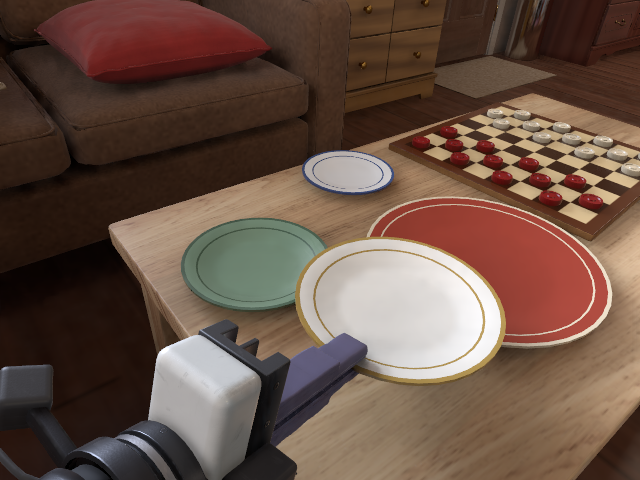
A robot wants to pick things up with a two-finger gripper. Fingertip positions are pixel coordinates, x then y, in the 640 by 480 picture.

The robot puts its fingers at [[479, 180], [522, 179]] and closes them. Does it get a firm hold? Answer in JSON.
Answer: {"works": true}

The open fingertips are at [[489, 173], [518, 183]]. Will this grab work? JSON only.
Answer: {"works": true}

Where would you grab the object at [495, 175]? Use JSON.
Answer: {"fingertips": [[484, 176], [518, 183]]}

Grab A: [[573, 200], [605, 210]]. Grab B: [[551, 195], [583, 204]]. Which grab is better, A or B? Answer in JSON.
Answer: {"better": "A", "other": "finger_hits_object"}

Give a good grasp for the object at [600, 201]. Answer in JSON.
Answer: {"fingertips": [[571, 193], [610, 213]]}

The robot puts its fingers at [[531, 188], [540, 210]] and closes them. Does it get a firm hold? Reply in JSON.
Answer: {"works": false, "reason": "slips"}

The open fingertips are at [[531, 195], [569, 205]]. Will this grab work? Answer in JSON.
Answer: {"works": true}

